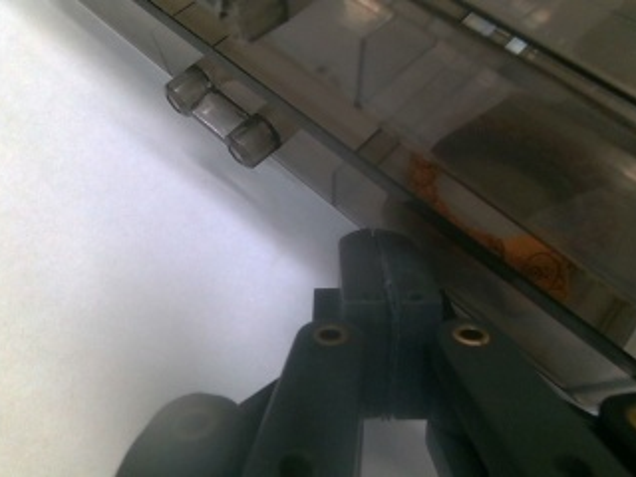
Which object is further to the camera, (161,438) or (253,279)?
(253,279)

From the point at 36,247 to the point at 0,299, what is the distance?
0.62 inches

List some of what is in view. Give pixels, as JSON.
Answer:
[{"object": "bottom drawer", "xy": [531, 130]}]

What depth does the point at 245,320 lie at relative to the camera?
0.112 meters

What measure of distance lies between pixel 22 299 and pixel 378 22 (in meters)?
0.114

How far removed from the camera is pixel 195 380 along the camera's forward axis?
0.349 feet

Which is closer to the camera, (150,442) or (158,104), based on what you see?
(150,442)

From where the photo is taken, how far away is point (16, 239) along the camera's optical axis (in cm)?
12.4

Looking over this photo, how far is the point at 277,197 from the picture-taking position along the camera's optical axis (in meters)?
0.125

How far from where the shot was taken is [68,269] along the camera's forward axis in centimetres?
12.0

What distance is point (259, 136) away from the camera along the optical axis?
95 millimetres

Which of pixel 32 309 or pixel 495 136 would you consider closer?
pixel 495 136

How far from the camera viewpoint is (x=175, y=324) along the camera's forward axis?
0.368 ft

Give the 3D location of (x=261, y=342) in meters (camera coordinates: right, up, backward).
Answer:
(-0.014, -0.026, -0.109)

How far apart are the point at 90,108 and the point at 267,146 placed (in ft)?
0.261

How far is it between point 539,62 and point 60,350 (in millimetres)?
120

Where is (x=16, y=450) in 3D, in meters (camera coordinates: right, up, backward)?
(-0.070, -0.049, -0.102)

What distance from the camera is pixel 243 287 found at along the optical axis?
11.5cm
